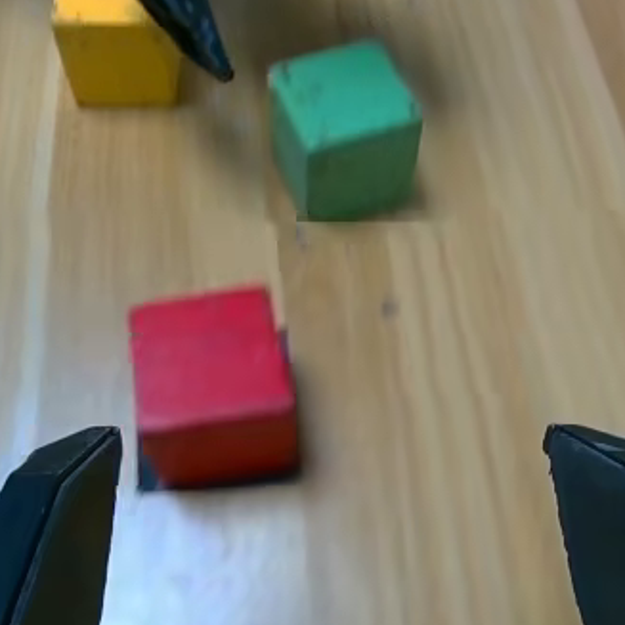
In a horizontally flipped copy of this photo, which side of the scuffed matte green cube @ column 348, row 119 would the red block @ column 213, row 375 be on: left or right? Right.
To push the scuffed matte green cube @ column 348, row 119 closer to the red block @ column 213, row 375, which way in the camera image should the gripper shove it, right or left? Left.
